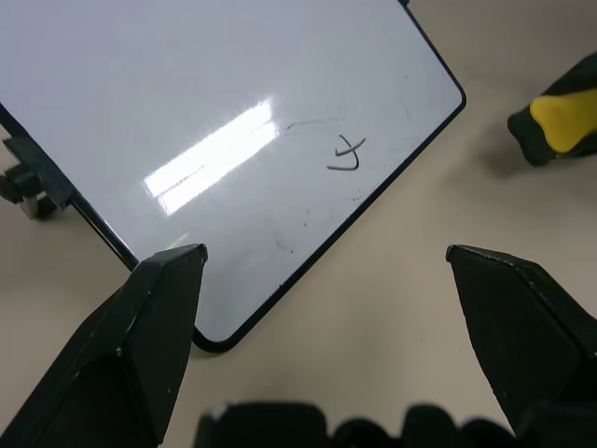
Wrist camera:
Between point <130, 289> and point <472, 306>, what's closest to the camera?
Answer:
point <130, 289>
Between point <153, 126> and point <381, 43>, what's closest to the camera?
Answer:
point <153, 126>
Between point <498, 263> and point <136, 83>, what's closest to the camera?
Answer:
point <498, 263>
the depth at point <188, 301>? Measure in millimeters. No need to be exact. Digits only.
Answer:
90
Kindly provide the distance between point <188, 301> and point <498, 263>. Measure in millimeters. No need to be exact. Digits only.
Answer:
72
How far from point <136, 83> is point <472, 306>? Measure in millimeters. No need to be exact. Digits only.
Answer:
174
Please compute the straight-line distance between point <381, 43> and point <130, 289>. Measure in millimeters. No need to be exact. Digits only.
Answer:
265
